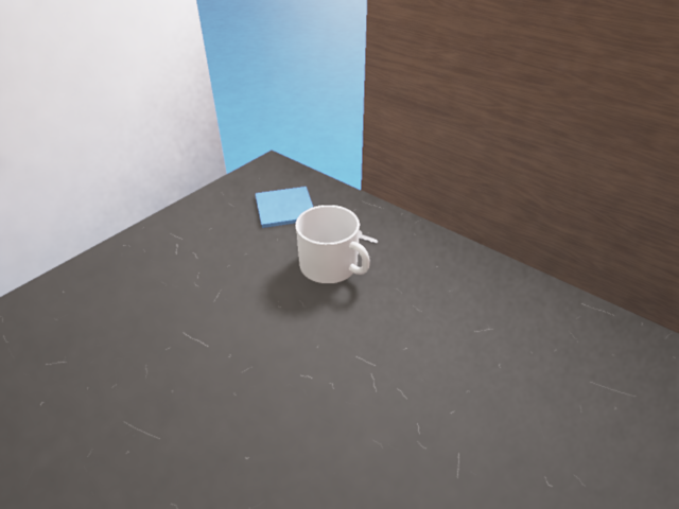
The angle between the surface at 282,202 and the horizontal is 0°.
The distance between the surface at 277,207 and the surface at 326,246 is 8 inches.
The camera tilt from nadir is 49°.
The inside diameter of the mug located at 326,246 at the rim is 3 inches.
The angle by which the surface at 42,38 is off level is 90°.
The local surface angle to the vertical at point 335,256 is 0°.
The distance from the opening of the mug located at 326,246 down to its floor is 3 inches.
